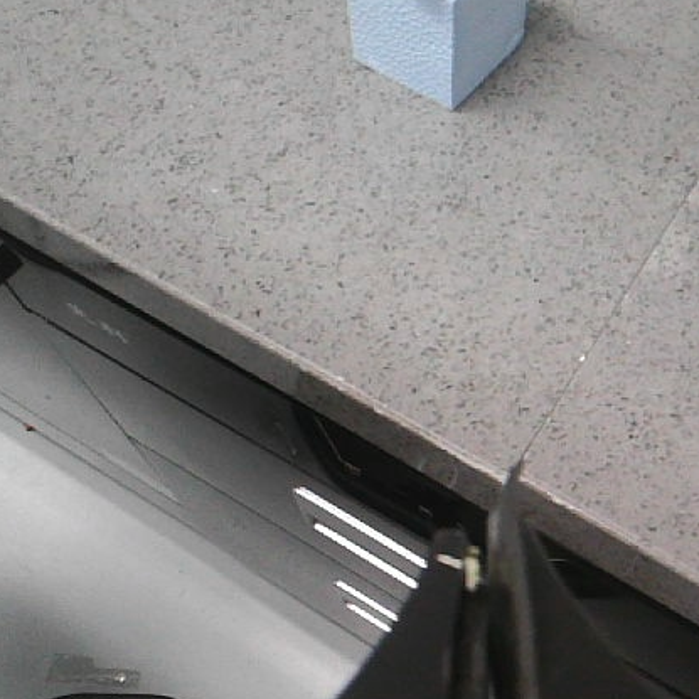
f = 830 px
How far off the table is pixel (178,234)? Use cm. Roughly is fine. It's 0 centimetres up.
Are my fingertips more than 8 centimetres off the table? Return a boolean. true
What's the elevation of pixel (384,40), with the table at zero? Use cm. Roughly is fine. It's 2 centimetres up.
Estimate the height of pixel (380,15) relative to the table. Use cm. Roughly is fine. Its height is 3 centimetres.
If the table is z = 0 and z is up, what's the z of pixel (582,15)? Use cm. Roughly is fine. Its height is 0 centimetres.
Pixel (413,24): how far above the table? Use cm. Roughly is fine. It's 4 centimetres up.
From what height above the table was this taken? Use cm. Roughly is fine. It's 28 centimetres up.
